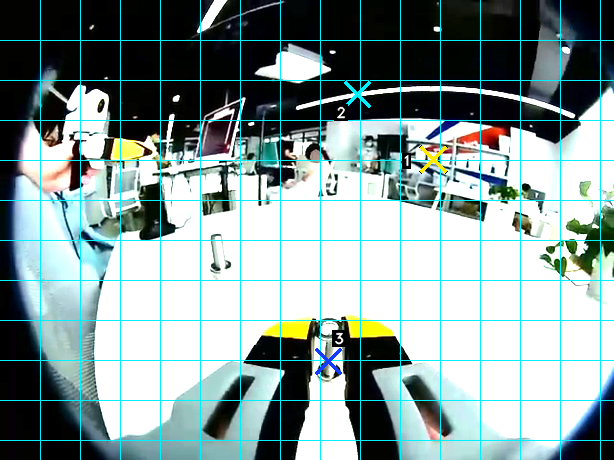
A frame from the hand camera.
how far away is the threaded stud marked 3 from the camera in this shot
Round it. 12 centimetres.
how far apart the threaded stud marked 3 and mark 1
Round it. 517 centimetres.
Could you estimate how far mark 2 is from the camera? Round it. 365 centimetres.
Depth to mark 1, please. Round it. 418 centimetres.
